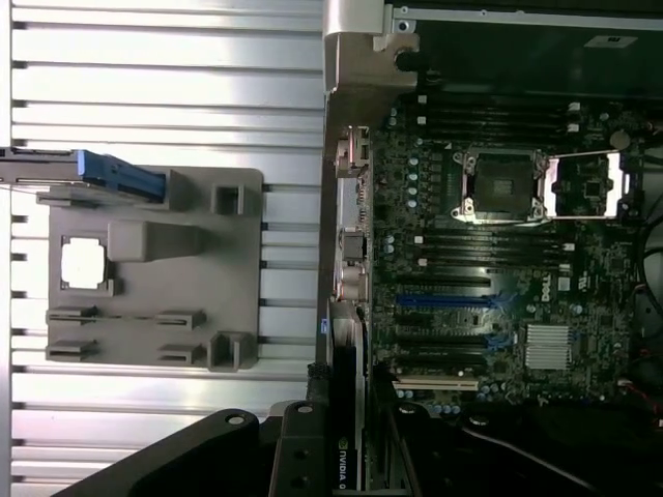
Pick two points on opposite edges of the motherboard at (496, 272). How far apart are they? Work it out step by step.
True span: about 30.3 cm
Opposite edges: (491, 401), (505, 99)
Span in pixels = sqrt((505 - 491)^2 + (401 - 99)^2) = 302 px
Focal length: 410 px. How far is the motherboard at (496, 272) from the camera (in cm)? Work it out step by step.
Distance = focal length * true span / span in pixels = 410 * 30.3 / 302 = 41.1 cm
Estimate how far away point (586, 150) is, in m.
0.405
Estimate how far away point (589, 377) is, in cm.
41.4
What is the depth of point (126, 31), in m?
0.420
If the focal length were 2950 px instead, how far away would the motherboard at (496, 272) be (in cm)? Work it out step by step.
Distance = focal length * true span / span in pixels = 2950 * 30.3 / 302 = 296.0 cm
